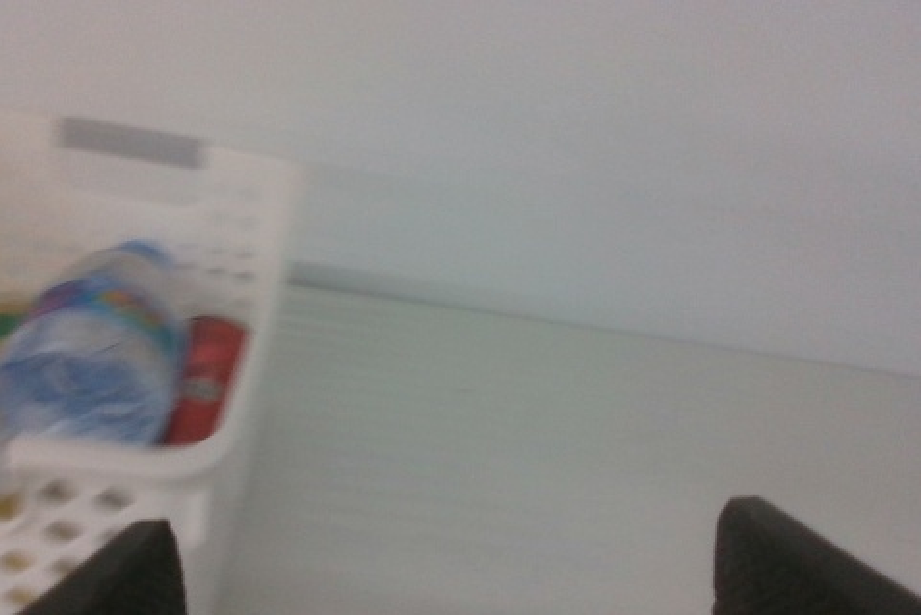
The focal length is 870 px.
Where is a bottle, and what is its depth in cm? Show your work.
Pixel: (89, 365)
Edges: (15, 329), (184, 348)
Apparent size = sqrt((184 - 15)^2 + (348 - 329)^2) = 170 px
Real size ≈ 7.2 cm
Distance from the camera = focal length * real size / apparent size = 870 * 7.2 / 170 = 36.8 cm
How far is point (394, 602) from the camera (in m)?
0.431
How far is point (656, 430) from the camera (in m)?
0.614
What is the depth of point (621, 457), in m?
0.576
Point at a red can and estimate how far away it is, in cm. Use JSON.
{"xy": [218, 336], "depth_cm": 45.3}
